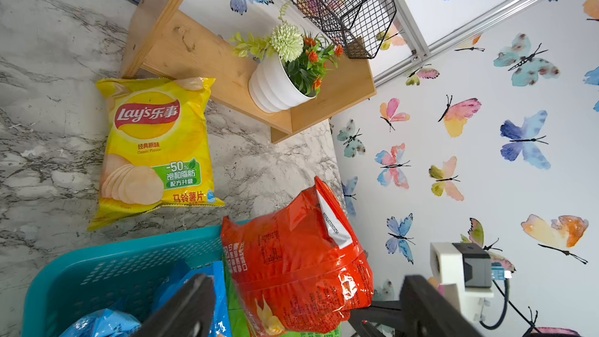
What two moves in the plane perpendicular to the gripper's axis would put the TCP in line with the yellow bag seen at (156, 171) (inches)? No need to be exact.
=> To center the yellow bag seen at (156, 171) on the tool axis, the gripper moves 8 inches to the left and 3 inches down.
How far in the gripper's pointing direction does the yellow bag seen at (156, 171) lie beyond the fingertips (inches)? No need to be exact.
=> About 8 inches.
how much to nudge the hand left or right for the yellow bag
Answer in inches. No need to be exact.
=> Looks like 8 inches to the left.
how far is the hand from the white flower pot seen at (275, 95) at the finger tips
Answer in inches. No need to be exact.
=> Estimated at 17 inches.
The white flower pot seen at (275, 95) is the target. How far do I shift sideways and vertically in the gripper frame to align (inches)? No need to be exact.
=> You'd move 2 inches to the left and 2 inches down.
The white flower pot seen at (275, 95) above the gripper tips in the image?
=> Yes.
